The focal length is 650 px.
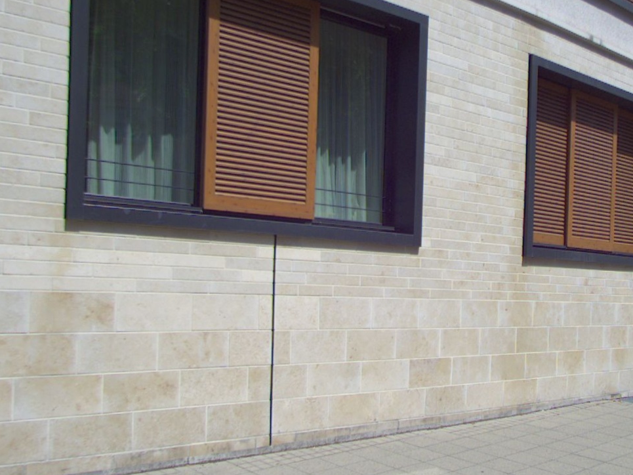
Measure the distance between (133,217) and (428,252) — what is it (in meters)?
2.70

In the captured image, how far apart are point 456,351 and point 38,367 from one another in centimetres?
365

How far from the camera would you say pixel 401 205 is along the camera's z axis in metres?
6.24

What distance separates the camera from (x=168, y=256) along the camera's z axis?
487 cm

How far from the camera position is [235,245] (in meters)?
5.09

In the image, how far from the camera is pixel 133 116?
17.7ft

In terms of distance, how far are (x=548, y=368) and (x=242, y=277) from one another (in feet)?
12.2

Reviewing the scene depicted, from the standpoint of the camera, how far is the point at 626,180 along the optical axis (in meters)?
8.27

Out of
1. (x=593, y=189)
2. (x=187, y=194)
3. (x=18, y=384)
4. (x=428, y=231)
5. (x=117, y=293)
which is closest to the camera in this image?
(x=18, y=384)

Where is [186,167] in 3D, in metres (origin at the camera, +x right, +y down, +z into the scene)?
(-1.07, -0.55, 5.60)

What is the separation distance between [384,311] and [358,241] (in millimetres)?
661

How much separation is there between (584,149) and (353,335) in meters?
3.96

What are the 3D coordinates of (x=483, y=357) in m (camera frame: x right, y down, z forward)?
(1.68, 1.16, 6.37)

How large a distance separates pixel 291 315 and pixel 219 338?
65cm

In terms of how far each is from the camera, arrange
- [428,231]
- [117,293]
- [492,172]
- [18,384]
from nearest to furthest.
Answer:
[18,384] < [117,293] < [428,231] < [492,172]

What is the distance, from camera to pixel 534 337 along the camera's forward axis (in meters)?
6.76

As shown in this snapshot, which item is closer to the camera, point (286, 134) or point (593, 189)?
point (286, 134)

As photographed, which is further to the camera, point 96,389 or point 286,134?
point 286,134

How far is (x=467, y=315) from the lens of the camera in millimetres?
6276

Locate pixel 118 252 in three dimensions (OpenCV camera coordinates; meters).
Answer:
(-1.37, 0.11, 4.68)

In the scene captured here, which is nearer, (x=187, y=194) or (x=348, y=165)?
(x=187, y=194)

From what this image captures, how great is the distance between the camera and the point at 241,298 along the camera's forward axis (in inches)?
201

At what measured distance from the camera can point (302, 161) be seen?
5.58 m
